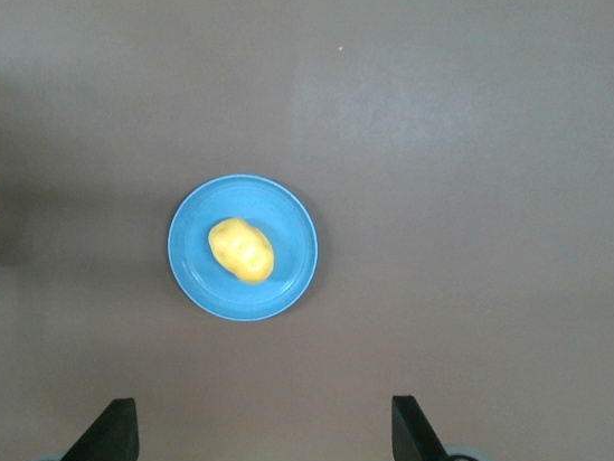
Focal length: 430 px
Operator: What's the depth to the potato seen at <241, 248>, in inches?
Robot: It's about 20.9 in away.
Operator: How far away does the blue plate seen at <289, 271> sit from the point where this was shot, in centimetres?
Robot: 57.9 cm.
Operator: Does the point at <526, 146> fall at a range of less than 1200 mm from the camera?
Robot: yep
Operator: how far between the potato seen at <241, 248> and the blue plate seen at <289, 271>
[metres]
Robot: Around 0.081 m.
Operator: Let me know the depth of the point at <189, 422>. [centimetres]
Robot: Roughly 63.2 cm.
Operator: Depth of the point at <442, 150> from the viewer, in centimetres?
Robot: 56.3 cm or so.
